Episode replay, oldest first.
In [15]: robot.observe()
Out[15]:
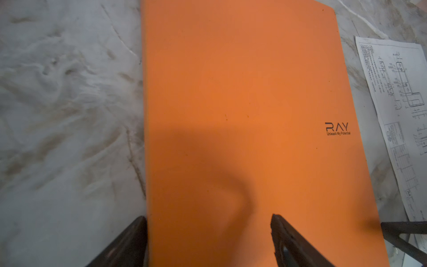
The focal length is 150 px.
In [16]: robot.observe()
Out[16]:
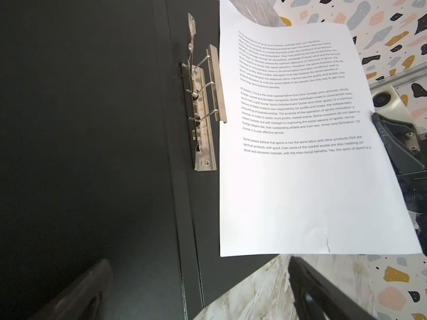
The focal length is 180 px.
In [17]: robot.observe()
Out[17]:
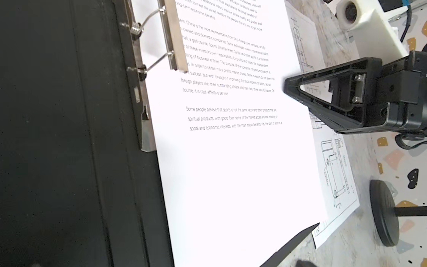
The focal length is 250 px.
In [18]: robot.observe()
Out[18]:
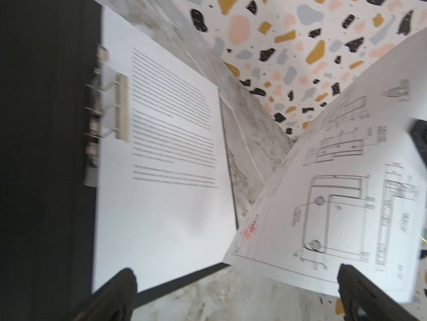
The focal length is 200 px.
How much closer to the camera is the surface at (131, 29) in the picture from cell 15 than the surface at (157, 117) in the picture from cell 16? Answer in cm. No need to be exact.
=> 3 cm
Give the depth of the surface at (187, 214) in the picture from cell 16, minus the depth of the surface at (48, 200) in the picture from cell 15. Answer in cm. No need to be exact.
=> 6 cm
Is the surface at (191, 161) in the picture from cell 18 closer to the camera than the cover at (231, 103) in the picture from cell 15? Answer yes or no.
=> no
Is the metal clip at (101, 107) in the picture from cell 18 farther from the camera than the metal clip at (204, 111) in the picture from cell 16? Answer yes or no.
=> yes
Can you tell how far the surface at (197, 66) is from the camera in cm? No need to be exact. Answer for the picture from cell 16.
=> 18 cm
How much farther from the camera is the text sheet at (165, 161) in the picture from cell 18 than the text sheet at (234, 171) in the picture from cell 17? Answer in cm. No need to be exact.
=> 6 cm
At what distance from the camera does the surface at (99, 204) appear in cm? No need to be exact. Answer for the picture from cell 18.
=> 19 cm
